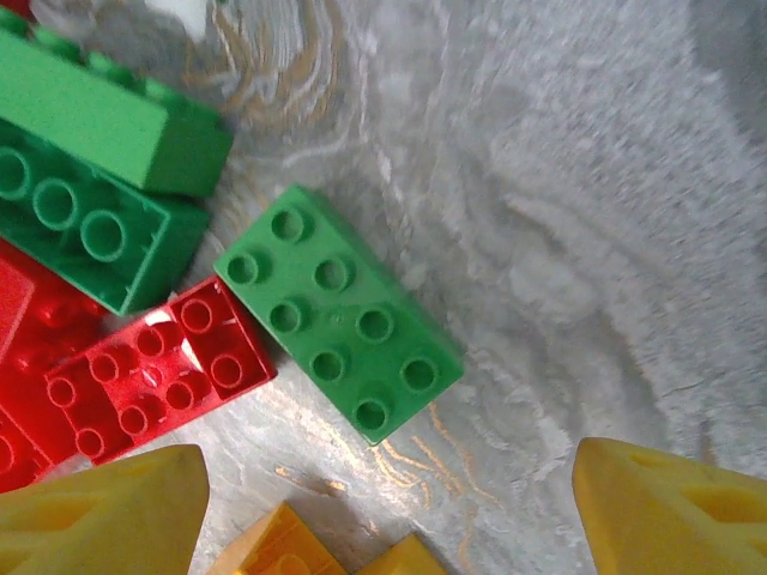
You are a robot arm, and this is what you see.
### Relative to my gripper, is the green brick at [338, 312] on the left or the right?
left

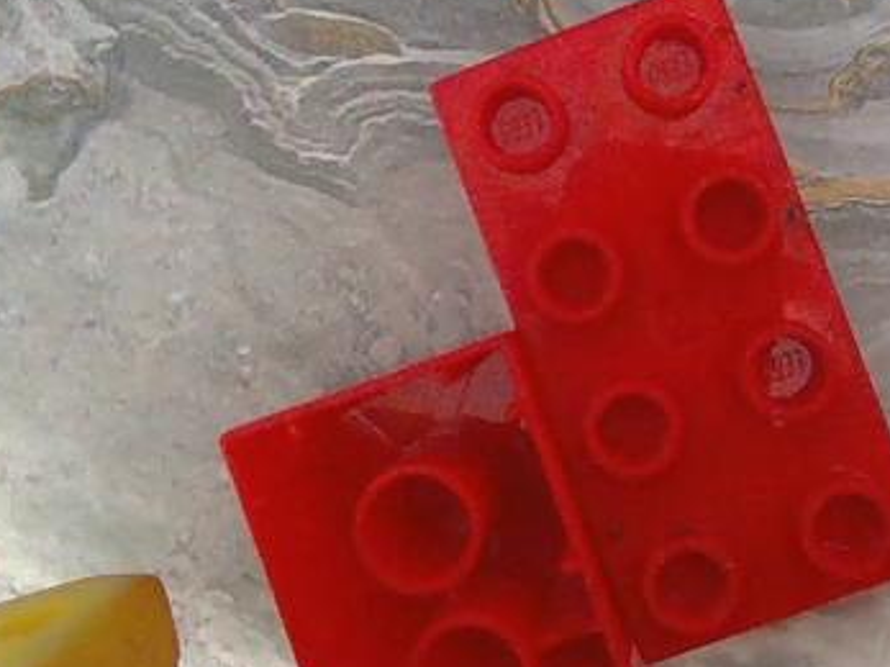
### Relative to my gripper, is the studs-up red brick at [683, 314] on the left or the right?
right

